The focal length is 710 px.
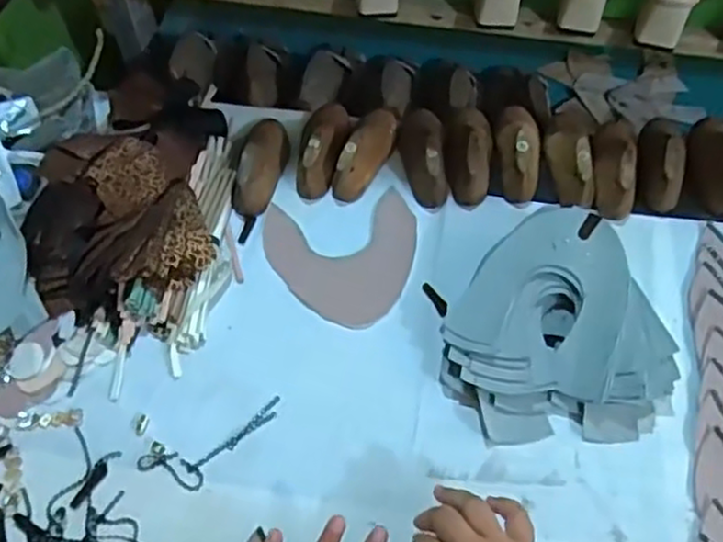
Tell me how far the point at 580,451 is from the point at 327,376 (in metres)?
0.242

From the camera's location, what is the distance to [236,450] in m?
0.649

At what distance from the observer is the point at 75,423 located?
0.658 m

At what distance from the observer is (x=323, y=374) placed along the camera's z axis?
0.690 meters

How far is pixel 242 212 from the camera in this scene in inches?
30.58

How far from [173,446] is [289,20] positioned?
0.791m

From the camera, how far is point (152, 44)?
3.585 ft

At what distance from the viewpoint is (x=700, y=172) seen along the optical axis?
0.791 meters

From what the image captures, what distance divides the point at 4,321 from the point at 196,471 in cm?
24.3

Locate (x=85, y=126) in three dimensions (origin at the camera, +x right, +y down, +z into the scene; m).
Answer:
(-0.321, -0.168, 0.822)

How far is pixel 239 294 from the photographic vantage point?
0.738 metres

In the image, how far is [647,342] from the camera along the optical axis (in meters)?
0.647

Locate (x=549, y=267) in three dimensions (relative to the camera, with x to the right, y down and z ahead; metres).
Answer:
(0.179, -0.003, 0.678)

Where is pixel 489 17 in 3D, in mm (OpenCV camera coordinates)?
(140, -278, 784)

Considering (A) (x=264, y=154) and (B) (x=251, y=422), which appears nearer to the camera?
(B) (x=251, y=422)

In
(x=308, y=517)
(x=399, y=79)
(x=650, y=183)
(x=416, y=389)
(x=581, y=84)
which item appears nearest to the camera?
(x=308, y=517)

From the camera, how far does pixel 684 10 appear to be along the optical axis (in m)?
0.745

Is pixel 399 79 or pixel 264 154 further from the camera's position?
pixel 399 79

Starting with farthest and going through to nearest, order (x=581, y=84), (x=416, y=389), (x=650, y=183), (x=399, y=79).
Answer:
(x=581, y=84)
(x=399, y=79)
(x=650, y=183)
(x=416, y=389)

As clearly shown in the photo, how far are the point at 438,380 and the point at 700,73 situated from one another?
0.754 meters

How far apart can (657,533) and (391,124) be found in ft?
1.670

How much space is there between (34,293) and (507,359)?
0.462 m

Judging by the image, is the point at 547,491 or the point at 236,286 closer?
the point at 547,491
